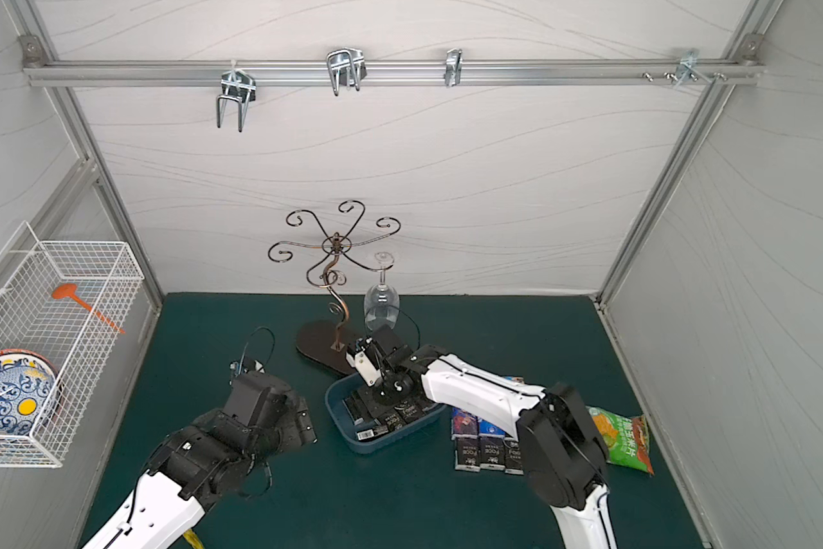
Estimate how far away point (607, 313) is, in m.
1.284
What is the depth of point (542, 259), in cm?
118.5
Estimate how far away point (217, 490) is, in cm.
49.8
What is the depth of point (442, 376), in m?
0.676
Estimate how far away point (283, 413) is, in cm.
57.3
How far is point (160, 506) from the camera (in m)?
0.464
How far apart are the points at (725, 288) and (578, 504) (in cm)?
58.8
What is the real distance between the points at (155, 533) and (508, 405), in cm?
41.5
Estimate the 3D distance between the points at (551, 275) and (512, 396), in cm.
72.9
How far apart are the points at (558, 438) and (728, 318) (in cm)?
52.1
